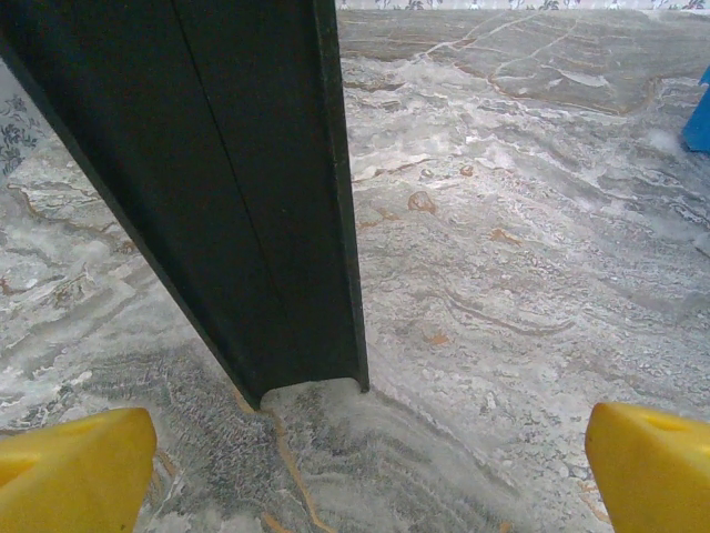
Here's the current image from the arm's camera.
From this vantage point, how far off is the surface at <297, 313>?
I'd estimate 12.2 centimetres.
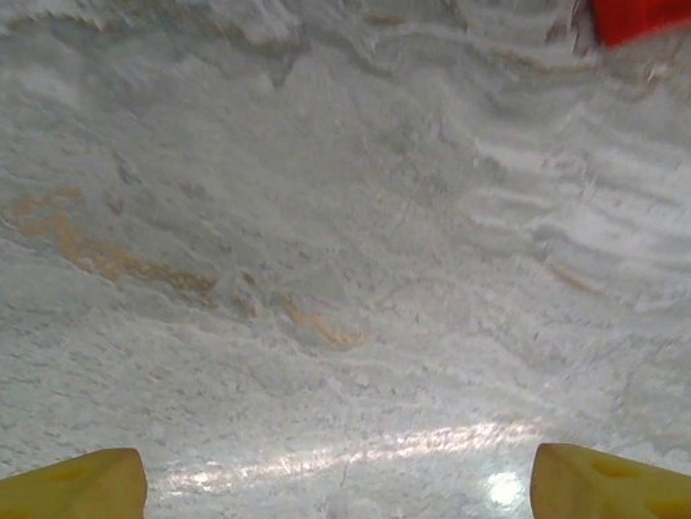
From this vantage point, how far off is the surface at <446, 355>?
I'd estimate 18.9 centimetres.
